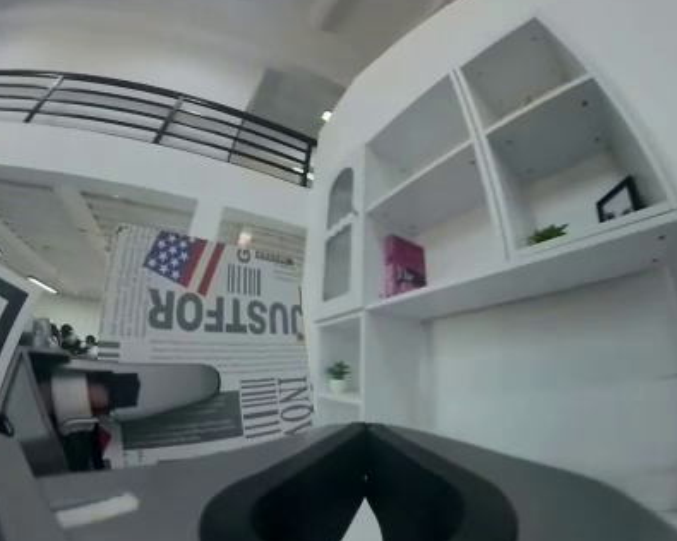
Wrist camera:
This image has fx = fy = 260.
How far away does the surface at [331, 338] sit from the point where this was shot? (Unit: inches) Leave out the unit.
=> 35.4
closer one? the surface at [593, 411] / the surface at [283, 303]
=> surface at [283, 303]
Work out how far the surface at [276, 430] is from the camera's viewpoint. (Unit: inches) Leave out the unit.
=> 7.2
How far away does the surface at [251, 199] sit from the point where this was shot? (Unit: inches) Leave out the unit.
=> 87.9
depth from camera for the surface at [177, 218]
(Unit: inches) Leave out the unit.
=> 107.6
